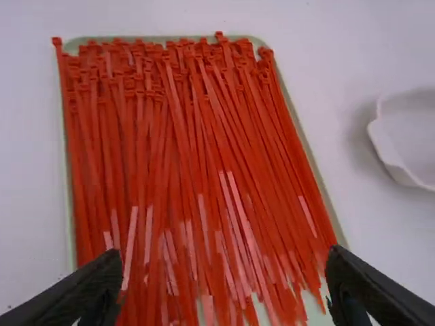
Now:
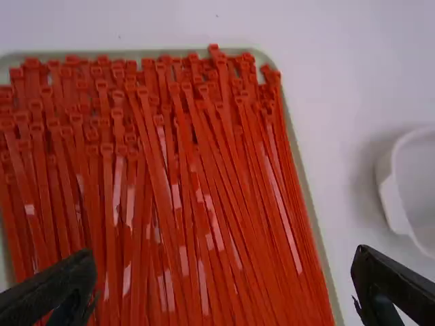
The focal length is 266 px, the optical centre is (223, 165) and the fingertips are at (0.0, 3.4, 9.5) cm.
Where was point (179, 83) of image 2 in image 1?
[193, 55]
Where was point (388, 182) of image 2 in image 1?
[375, 123]
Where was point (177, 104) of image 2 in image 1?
[192, 68]
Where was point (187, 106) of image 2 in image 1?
[199, 69]
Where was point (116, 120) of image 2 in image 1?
[147, 75]
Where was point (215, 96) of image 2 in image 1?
[221, 64]
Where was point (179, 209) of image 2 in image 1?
[193, 138]
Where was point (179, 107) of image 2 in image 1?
[193, 70]
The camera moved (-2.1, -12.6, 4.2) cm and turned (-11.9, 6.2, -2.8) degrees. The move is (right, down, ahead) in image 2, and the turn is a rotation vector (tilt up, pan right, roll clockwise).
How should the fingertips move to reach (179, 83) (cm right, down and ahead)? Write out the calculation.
Match in image 1: (193, 55)
Lens distortion: small
With the camera's turn undone = (193, 55) rotated by (11.9, -6.2, 2.8) degrees = (165, -22)
Disparity in y = -22 − 83 = -105 px
Pixels from centre = -22 − 165 = -187 px
Depth = (focal length × move down − pixels from centre × move ahead) / disparity = (266 × (-12.6) − (-187) × 4.2) / (-105) = (-3351.6 − (-785.4)) / (-105) = -2566.2 / (-105) = 24.4 cm
Right of the camera = (x − centre x) × depth / focal length = (179 − 223) × 24.4 / 266 = -4.0 cm
Down from the camera = (y − centre y) × depth / focal length = (83 − 165) × 24.4 / 266 = -7.5 cm
Offset = (right, down, depth) − fingertips = (-4.0, -7.5, 24.4) − (0.0, 3.4, 9.5) = (-4.0, -10.9, 14.9) cm
Is that point where the fingertips would close? no
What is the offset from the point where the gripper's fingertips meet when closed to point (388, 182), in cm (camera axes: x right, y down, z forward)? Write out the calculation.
Match in image 1: (375, 123)
Lens distortion: small
With the camera's turn undone = (375, 123) rotated by (11.9, -6.2, 2.8) degrees = (349, 75)
Disparity in y = 75 − 182 = -107 px
Pixels from centre = 75 − 165 = -90 px
Depth = (focal length × move down − pixels from centre × move ahead) / disparity = (266 × (-12.6) − (-90) × 4.2) / (-107) = (-3351.6 − (-378)) / (-107) = -2973.6 / (-107) = 27.8 cm
Right of the camera ≈ 17.4 cm
Down from the camera ≈ 1.8 cm
Offset = (right, down, depth) − fingertips = (17.4, 1.8, 27.8) − (0.0, 3.4, 9.5) = (17.4, -1.6, 18.3) cm
Is that point where the fingertips would close? no
